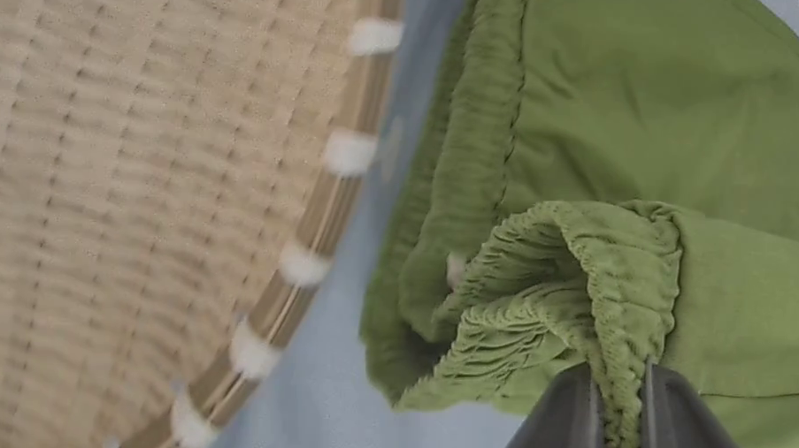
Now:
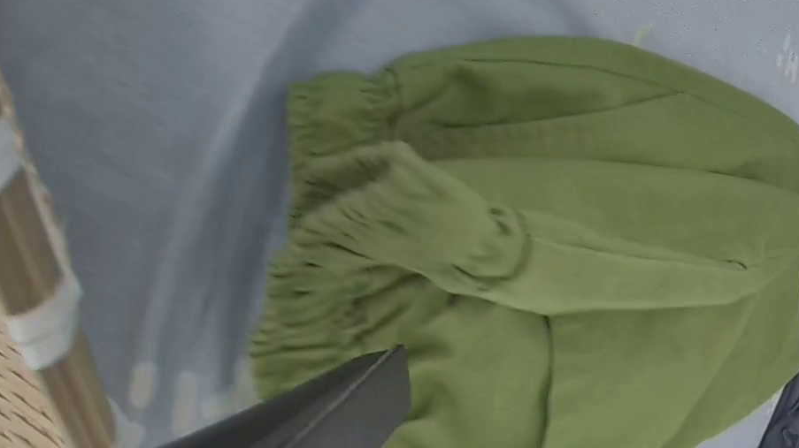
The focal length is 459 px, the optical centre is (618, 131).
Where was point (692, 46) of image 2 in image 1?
out of view
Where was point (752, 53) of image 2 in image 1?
out of view
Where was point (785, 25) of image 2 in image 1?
out of view
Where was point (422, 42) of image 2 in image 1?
out of view
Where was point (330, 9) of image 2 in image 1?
out of view
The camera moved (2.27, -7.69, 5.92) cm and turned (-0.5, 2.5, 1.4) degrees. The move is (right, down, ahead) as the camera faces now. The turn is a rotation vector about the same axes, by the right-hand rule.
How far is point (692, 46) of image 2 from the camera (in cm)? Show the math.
In image 1: out of view, so can't triangulate
Depth: about 27.1 cm
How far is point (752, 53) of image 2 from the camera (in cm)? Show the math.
In image 1: out of view, so can't triangulate
Depth: about 33.2 cm
